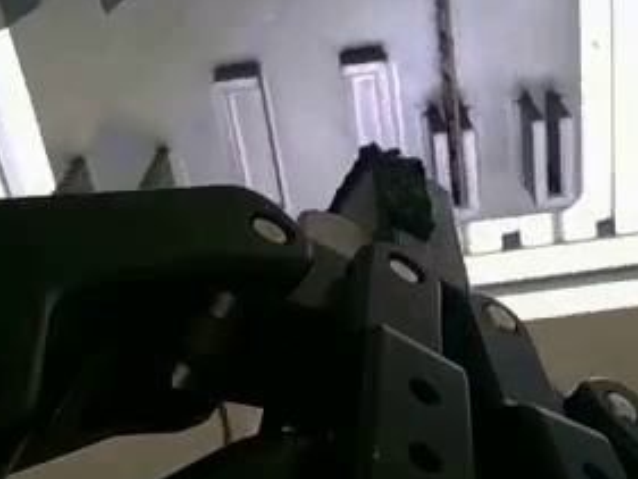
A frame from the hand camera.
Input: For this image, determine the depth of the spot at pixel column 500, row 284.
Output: 0.388 m.
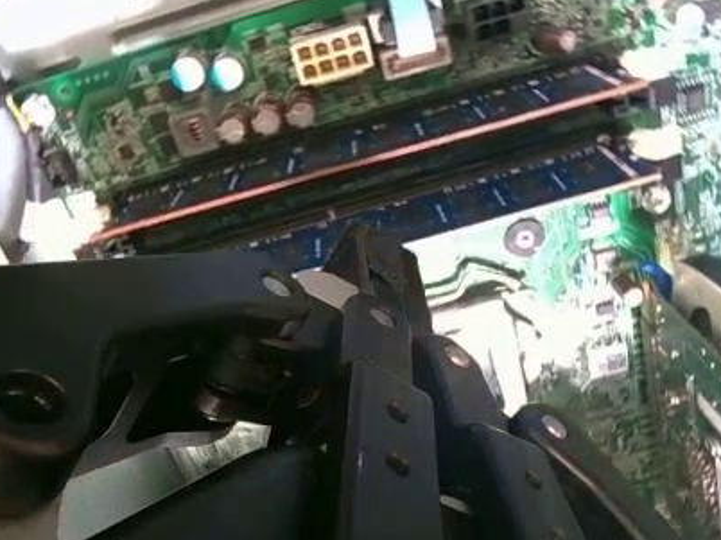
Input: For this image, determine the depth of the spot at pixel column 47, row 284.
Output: 0.083 m.
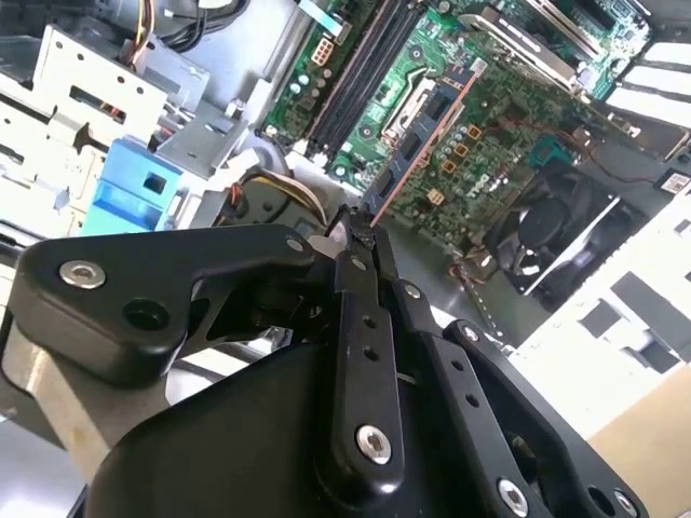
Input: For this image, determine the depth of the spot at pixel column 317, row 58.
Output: 0.344 m.
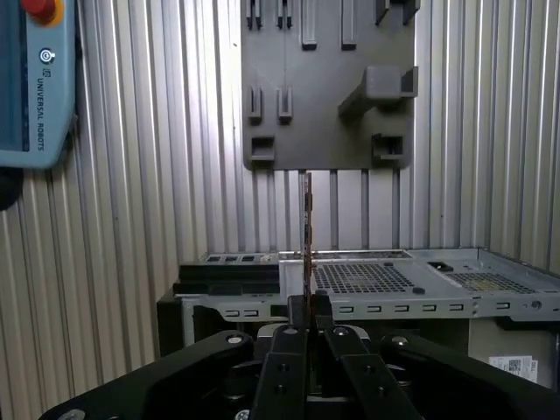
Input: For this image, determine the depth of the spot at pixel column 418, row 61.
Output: 0.418 m.
